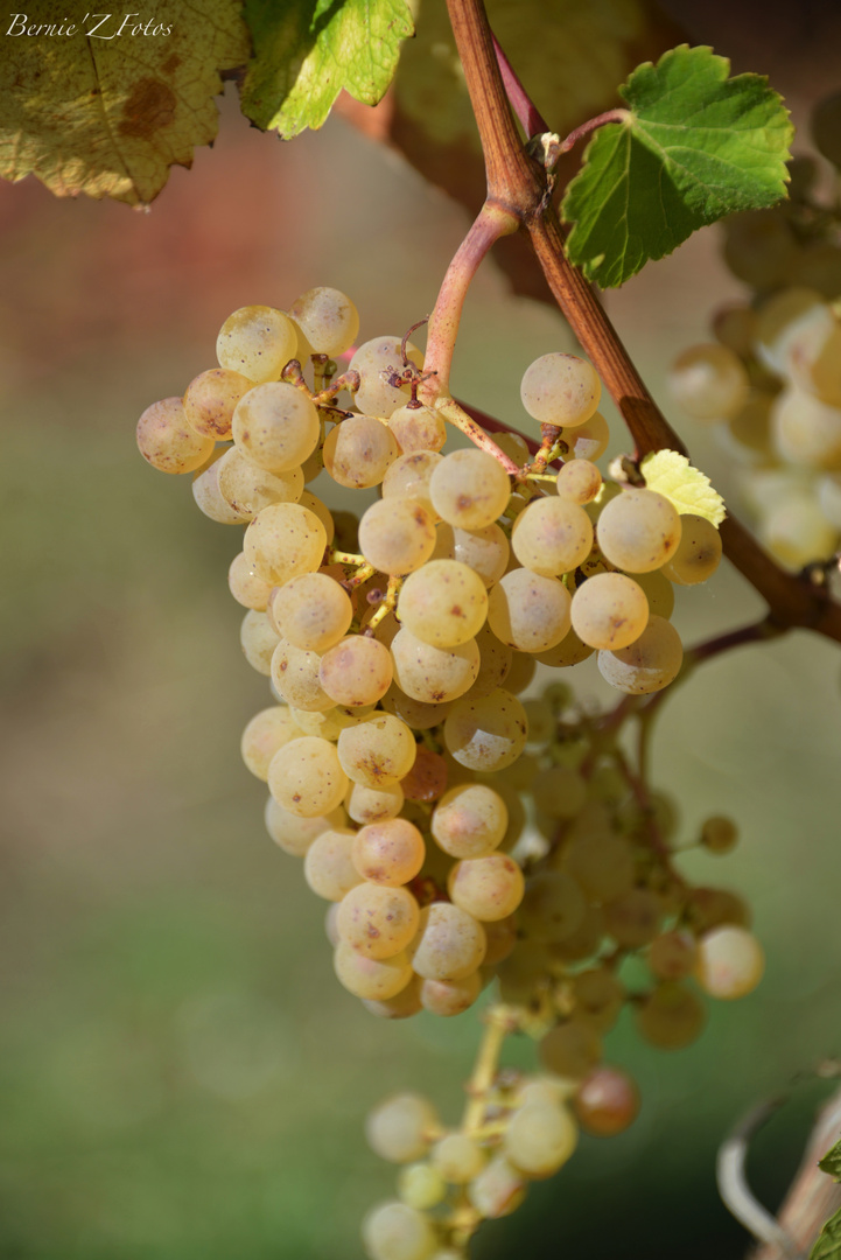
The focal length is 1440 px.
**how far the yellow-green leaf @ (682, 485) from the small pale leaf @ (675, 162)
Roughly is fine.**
2 inches.

